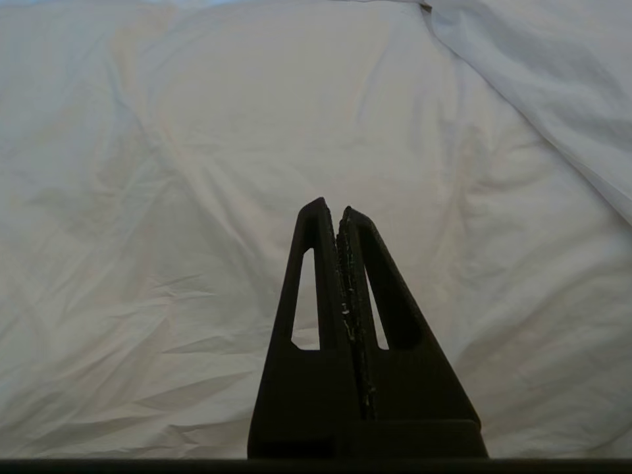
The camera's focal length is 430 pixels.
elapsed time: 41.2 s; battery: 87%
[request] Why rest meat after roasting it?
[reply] Resting lets the juices settle back into the meat, so less runs out when it's cut.
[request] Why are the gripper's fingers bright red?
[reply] The gripper's fingers aren't red; they are black.
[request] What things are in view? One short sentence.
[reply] A dark two-fingered gripper and a wrinkled white cloth are in view.
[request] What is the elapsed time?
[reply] 41.2 s
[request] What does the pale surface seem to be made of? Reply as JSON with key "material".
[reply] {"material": "fabric"}
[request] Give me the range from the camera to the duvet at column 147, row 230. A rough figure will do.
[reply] From the look of it, the duvet at column 147, row 230 is 40 centimeters from the camera.
